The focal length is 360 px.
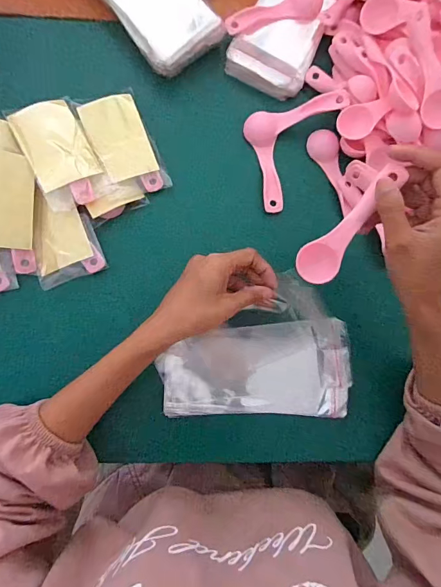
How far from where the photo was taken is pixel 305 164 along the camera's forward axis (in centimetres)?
40.8

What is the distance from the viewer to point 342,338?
1.211 ft

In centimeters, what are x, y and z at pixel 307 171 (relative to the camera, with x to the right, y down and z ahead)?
(9.8, -13.8, 40.7)

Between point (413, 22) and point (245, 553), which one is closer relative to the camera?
point (245, 553)

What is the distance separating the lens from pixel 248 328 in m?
0.383

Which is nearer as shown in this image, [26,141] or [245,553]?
[245,553]

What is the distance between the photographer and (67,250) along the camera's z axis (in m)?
0.371

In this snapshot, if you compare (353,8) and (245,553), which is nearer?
(245,553)

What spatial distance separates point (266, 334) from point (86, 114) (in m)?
0.298

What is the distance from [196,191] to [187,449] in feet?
1.054

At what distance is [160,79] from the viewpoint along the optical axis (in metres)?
0.412

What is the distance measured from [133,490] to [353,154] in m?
0.456

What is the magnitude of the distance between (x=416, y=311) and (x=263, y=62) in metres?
0.311

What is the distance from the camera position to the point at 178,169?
40.5cm

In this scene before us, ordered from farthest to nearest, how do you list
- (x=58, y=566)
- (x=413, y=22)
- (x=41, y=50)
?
(x=41, y=50) → (x=413, y=22) → (x=58, y=566)

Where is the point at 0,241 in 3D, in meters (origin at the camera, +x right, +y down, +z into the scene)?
(-0.219, -0.052, 0.362)

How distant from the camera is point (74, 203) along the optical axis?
362mm

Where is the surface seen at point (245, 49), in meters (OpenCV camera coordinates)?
(0.027, -0.268, 0.397)

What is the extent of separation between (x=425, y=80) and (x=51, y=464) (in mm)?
492

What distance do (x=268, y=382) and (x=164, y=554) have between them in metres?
0.174

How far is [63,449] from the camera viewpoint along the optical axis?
30.9 centimetres

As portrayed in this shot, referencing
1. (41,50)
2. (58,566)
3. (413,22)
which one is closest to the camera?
(58,566)

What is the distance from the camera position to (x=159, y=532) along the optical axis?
29.4 centimetres
